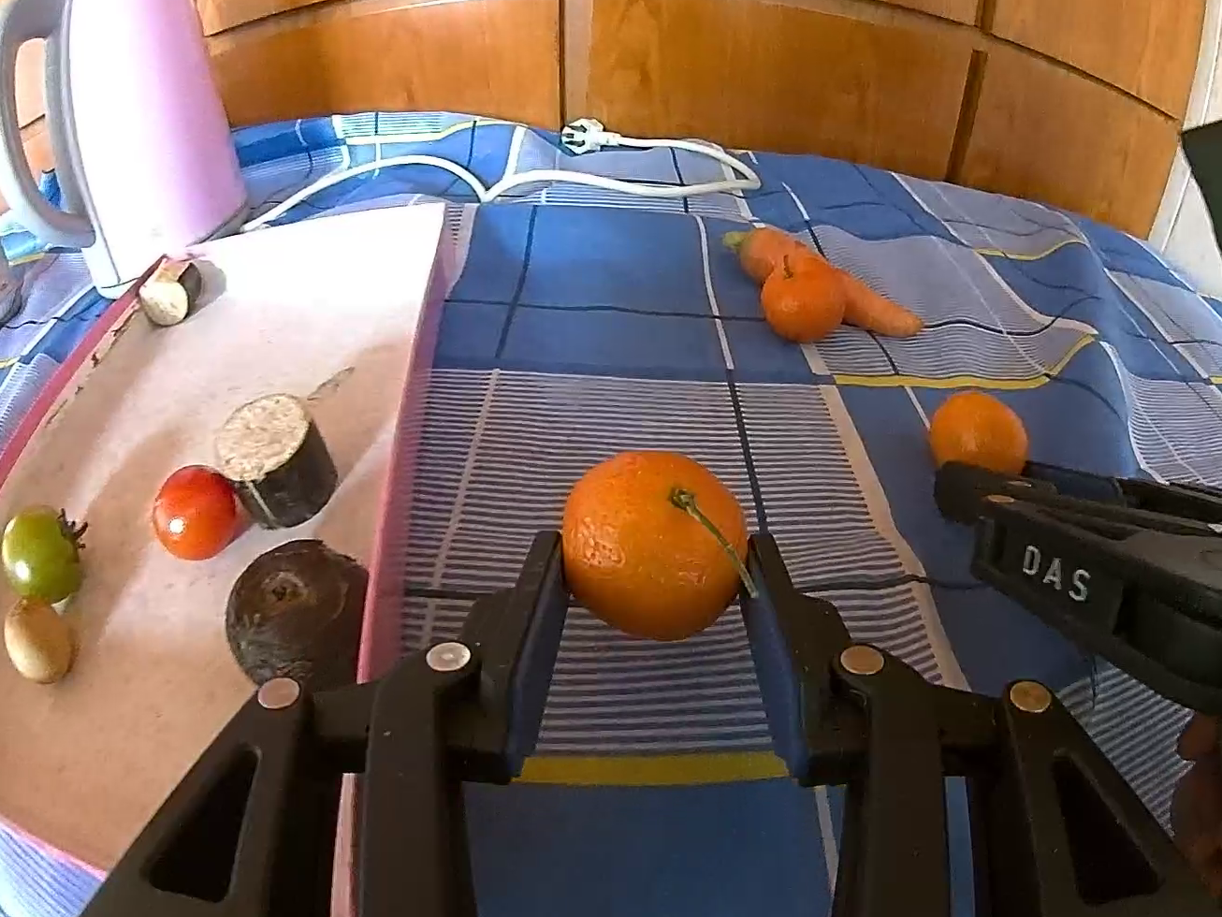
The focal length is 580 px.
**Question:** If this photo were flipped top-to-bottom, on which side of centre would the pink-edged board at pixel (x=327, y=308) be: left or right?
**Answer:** Left.

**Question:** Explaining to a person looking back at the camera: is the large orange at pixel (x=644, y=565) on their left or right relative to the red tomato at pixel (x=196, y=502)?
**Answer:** Left.

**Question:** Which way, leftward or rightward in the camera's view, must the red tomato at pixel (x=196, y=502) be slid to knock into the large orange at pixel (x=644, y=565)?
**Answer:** Rightward.

